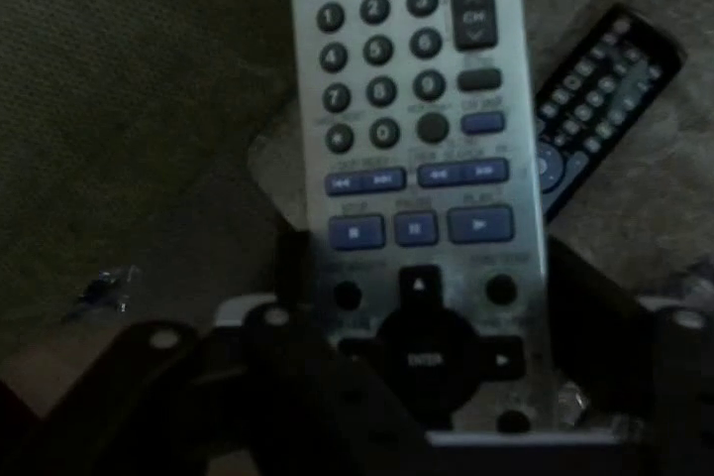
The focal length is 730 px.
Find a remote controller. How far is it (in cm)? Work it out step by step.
Location: (414, 78)
Edges: (303, 135), (532, 119)
Span in pixels = √((532 − 303)² + (135 − 119)²) = 230 px
Actual span ≈ 5.1 cm
Distance from the camera = focal length × actual span / span in pixels = 730 × 5.1 / 230 = 16.2 cm
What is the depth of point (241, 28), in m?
0.315
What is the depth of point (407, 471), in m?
0.081
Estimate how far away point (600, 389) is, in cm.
13.3
